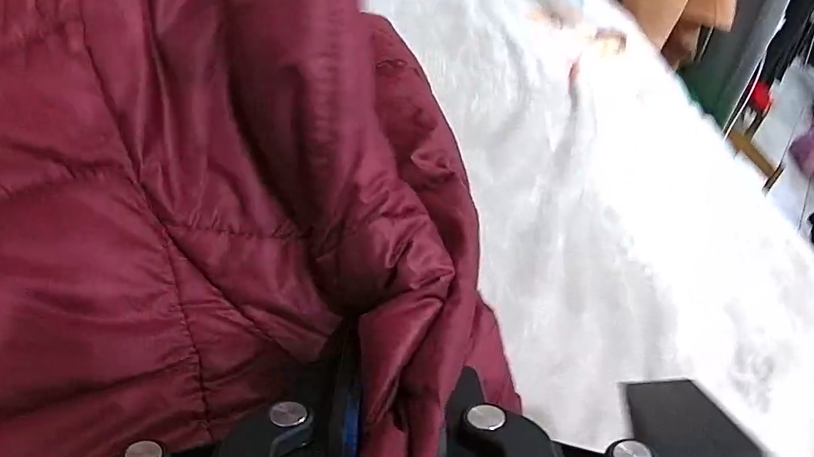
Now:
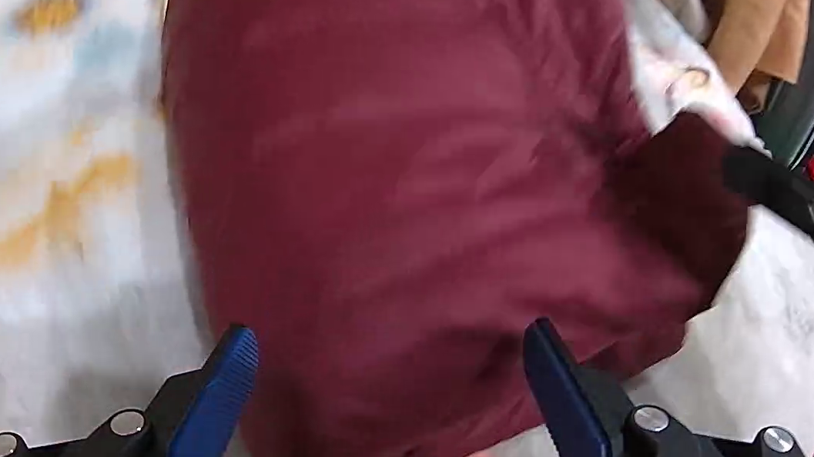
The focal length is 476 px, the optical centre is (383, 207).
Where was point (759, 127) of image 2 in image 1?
[692, 79]
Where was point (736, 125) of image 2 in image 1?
[665, 96]
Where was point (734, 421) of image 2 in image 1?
out of view
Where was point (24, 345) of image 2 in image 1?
out of view
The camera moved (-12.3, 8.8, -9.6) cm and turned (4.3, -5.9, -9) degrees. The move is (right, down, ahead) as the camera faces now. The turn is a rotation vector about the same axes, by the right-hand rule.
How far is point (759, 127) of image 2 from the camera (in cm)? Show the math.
Same point in image 1: (692, 79)
Lens distortion: too large to triangulate
Estimated depth ≈ 86.8 cm
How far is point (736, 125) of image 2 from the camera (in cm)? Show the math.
Same point in image 1: (665, 96)
Lens distortion: too large to triangulate
Estimated depth ≈ 60.5 cm
